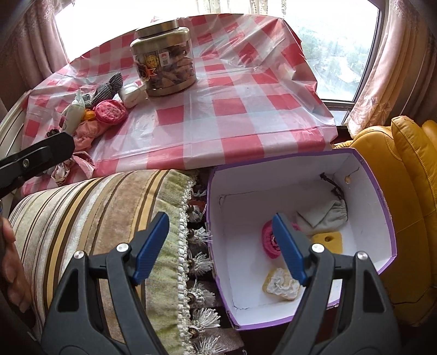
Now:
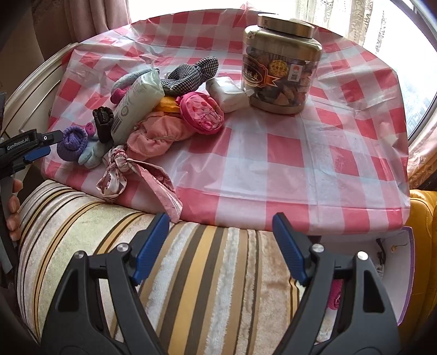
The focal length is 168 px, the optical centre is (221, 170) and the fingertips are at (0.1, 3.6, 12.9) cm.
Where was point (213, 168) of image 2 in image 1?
[117, 143]
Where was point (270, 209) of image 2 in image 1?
[151, 155]
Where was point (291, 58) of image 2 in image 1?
[160, 50]
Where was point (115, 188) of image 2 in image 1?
[62, 174]
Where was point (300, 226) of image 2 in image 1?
[175, 161]
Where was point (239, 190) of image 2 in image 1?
[132, 151]
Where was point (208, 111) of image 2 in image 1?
[111, 109]
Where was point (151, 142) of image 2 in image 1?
[80, 139]
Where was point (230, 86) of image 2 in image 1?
[132, 88]
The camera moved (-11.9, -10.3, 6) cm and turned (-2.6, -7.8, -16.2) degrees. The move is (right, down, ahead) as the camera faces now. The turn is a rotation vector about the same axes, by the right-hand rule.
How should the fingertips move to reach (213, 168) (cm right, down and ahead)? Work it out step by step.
Match in image 1: (117, 143)
Lens distortion: too large to triangulate
Estimated depth ≈ 22.0 cm
Right of the camera = (x − centre x) × depth / focal length = (213 − 221) × 22.0 / 168 = -1.0 cm
Down from the camera = (y − centre y) × depth / focal length = (168 − 170) × 22.0 / 168 = -0.3 cm
Offset = (right, down, depth) − fingertips = (-1.0, -0.3, 22.0) − (0.1, 3.6, 12.9) = (-1.1, -3.9, 9.1) cm
Would the fingertips close on that exact spot? no
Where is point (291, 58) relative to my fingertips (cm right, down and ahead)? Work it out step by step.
Match in image 1: (160, 50)
Lens distortion: too large to triangulate
Estimated depth ≈ 18.8 cm
Right of the camera ≈ 10.1 cm
Down from the camera ≈ -16.1 cm
Offset = (right, down, depth) − fingertips = (10.1, -16.1, 18.8) − (0.1, 3.6, 12.9) = (10.0, -19.7, 5.9) cm
Would the fingertips close on that exact spot? no
